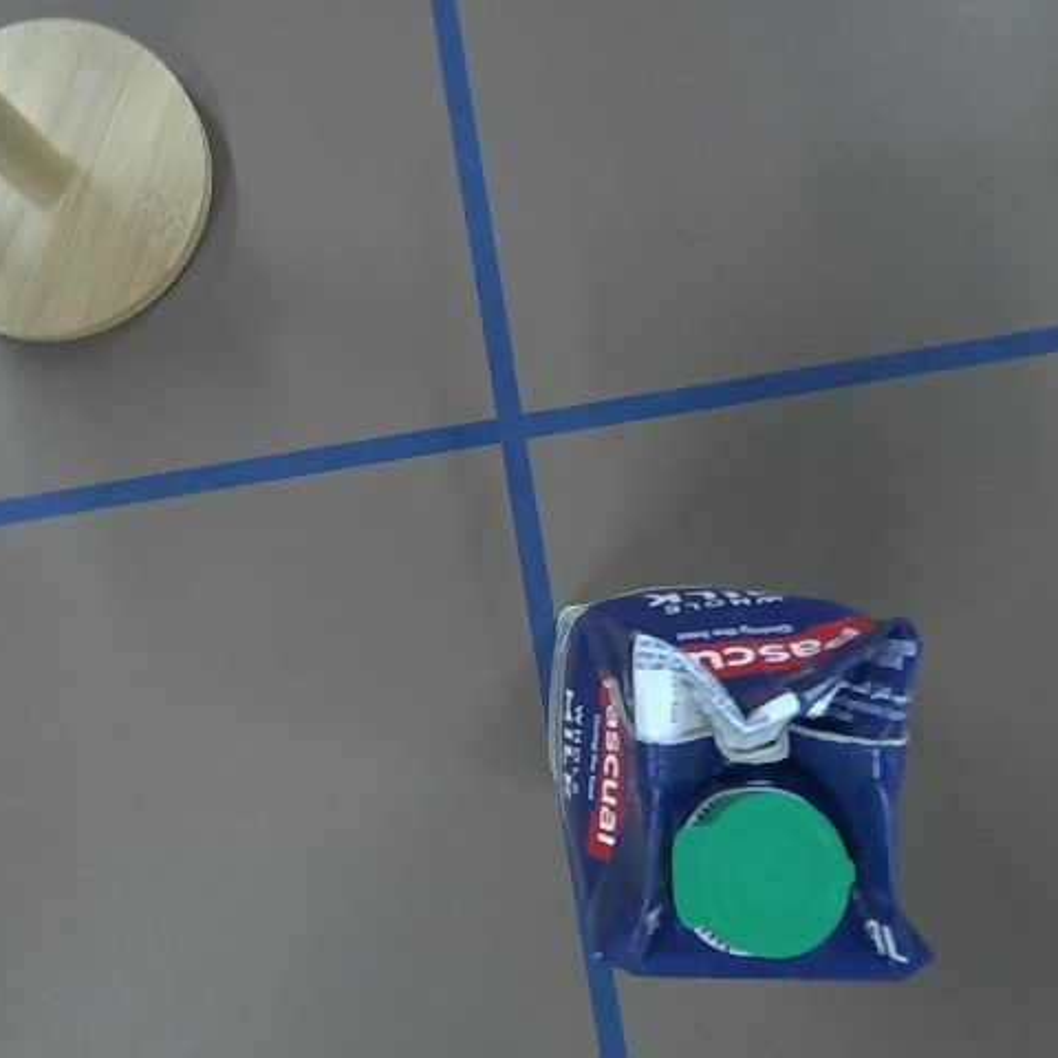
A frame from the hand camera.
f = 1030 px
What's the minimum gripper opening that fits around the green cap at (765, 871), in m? 0.034 metres
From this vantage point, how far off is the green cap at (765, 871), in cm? 19.7 centimetres
